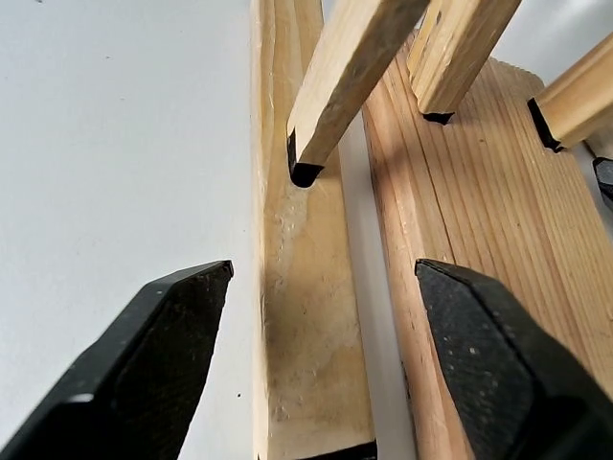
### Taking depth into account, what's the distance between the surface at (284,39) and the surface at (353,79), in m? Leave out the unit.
0.083

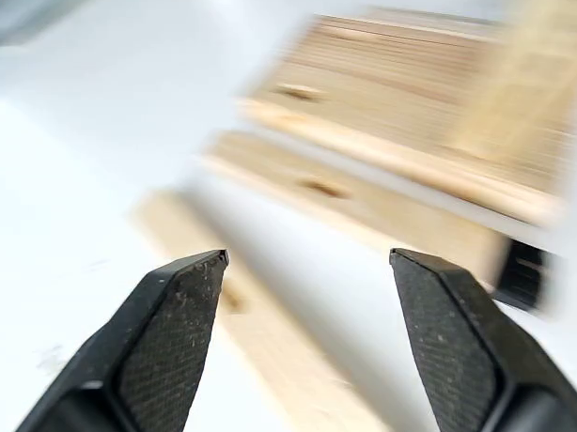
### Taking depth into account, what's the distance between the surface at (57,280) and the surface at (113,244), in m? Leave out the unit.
0.048

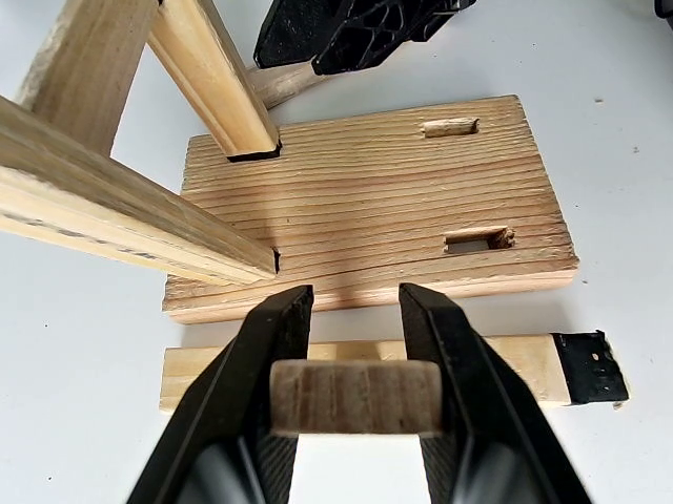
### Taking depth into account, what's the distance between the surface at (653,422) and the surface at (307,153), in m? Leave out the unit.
0.241

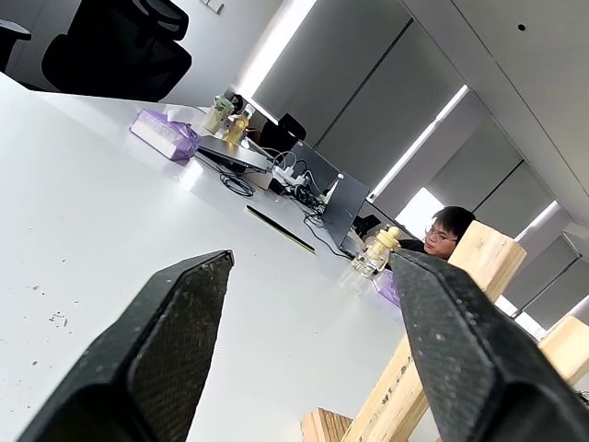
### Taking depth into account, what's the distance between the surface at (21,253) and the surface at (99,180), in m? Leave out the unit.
0.174

